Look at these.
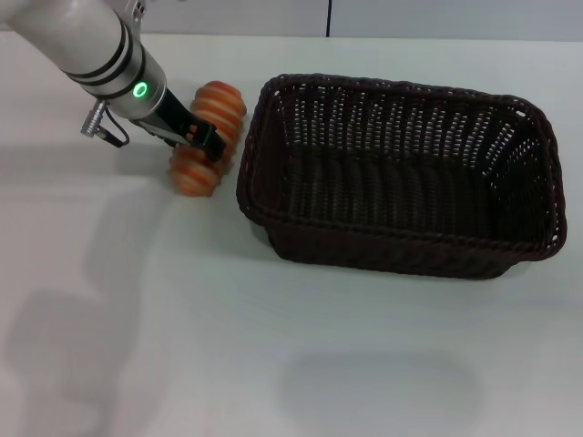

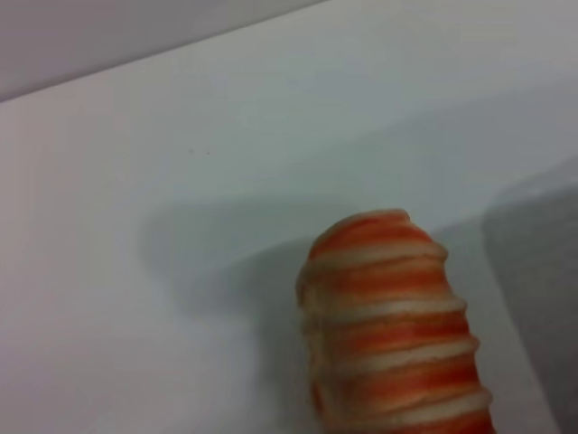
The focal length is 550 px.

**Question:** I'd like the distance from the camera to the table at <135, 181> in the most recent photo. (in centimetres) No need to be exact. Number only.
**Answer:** 27

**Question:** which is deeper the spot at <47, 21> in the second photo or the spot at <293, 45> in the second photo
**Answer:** spot at <293, 45> in the second photo

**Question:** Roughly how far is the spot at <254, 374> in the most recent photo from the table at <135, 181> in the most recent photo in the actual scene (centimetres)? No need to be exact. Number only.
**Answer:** 11

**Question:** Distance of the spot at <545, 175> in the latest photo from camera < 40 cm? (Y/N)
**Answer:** Y

